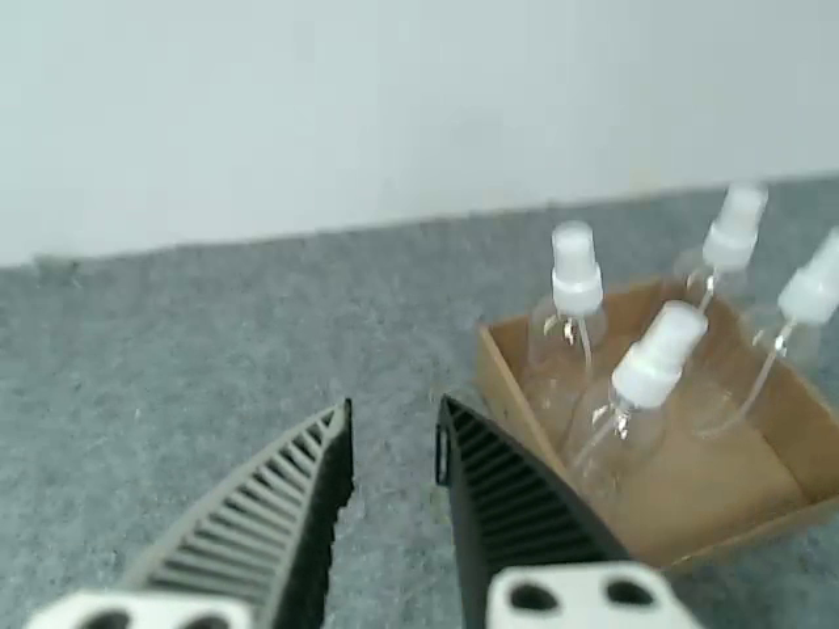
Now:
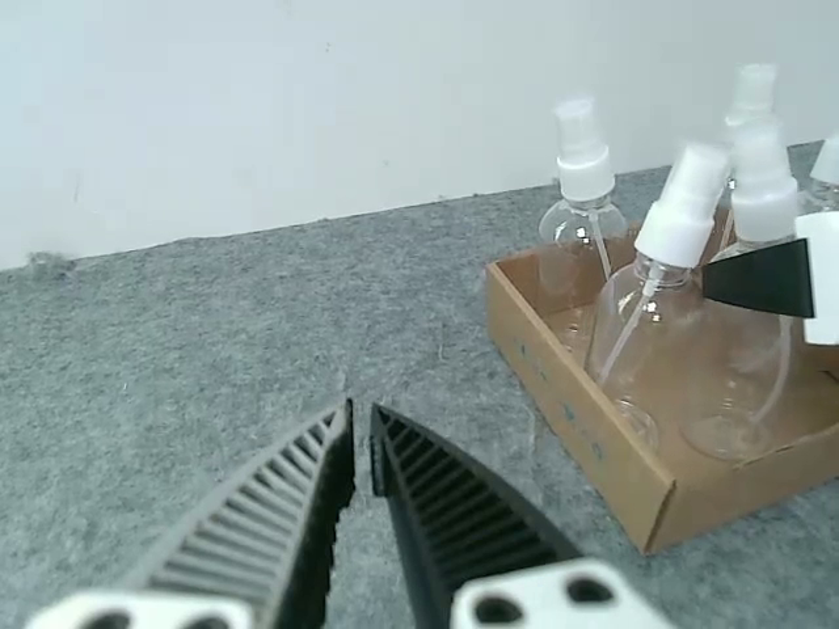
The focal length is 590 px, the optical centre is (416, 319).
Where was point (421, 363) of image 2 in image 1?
[412, 404]
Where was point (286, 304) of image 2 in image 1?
[287, 329]
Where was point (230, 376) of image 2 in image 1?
[235, 407]
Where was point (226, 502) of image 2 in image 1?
on the gripper
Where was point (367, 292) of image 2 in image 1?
[364, 321]
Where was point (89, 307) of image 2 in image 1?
[97, 318]
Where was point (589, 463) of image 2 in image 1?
hidden
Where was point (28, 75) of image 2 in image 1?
[29, 90]
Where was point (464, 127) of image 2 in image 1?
[465, 152]
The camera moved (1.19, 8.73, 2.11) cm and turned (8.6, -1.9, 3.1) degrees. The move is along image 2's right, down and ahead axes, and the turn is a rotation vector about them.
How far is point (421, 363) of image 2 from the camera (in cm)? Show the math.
In image 1: (412, 404)
Lens distortion: small
Corrected for the turn = (412, 404) rotated by (-8.6, 1.9, -3.1) degrees = (439, 497)
Parallax in y = 497 - 363 = 134 px
Pixels from centre = 497 - 319 = 178 px
Depth = (focal length · move down - pixels from centre · move ahead) / parallax = (590 · 8.73 - 178 · 2.11) / 134 = (5150.7 - 375.58) / 134 = 4775.12 / 134 = 35.6 cm
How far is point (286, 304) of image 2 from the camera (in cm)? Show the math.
In image 1: (287, 329)
Lens distortion: small
Corrected for the turn = (287, 329) rotated by (-8.6, 1.9, -3.1) degrees = (309, 425)
Parallax in y = 425 - 304 = 121 px
Pixels from centre = 425 - 319 = 106 px
Depth = (focal length · move down - pixels from centre · move ahead) / parallax = (590 · 8.73 - 106 · 2.11) / 121 = (5150.7 - 223.66) / 121 = 4927.04 / 121 = 40.7 cm
